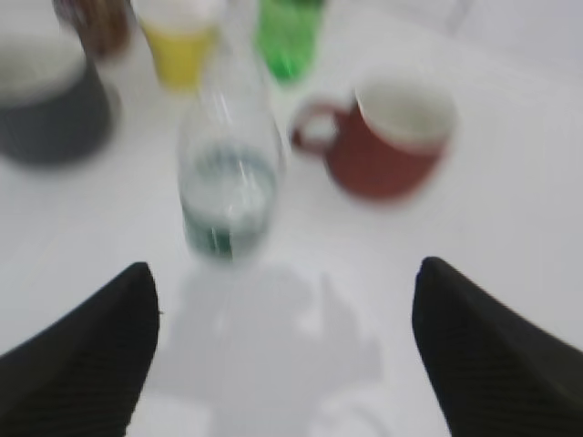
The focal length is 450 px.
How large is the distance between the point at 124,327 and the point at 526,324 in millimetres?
83

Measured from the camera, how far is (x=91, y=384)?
84mm

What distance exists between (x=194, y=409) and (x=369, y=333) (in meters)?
0.111

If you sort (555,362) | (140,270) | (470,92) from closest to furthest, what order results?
(555,362) < (140,270) < (470,92)

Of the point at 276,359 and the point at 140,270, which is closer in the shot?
the point at 140,270

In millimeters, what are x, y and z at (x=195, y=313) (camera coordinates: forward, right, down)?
(273, -60, 68)

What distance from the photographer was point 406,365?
27.2 cm

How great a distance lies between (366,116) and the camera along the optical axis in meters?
0.279

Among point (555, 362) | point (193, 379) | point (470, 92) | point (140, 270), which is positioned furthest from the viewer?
point (470, 92)

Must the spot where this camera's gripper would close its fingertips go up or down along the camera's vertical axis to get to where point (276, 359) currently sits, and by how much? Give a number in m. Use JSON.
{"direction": "down", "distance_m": 0.068}

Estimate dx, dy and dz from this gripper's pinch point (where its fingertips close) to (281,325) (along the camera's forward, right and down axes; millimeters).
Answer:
(154, -7, 51)

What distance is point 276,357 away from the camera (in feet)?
0.874

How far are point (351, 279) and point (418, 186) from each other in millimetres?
80

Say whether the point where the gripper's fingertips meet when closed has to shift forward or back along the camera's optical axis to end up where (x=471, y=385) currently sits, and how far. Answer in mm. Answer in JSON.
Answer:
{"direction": "back", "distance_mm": 31}

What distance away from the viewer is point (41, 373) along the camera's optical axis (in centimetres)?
7.1

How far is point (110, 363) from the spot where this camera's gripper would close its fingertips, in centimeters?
4.7

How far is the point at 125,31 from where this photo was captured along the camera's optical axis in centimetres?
36.1

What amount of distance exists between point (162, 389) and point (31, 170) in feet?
0.567

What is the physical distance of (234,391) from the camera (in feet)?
0.839

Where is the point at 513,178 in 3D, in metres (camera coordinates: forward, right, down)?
(0.344, 0.168, -0.018)

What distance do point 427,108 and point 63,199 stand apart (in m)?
0.247

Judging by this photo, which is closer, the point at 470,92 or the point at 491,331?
the point at 491,331

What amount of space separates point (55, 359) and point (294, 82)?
1.046 ft

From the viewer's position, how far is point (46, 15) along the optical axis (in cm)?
37.2

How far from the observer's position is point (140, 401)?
0.249 metres

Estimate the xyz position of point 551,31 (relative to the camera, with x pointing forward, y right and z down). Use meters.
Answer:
(0.420, 0.240, -0.159)
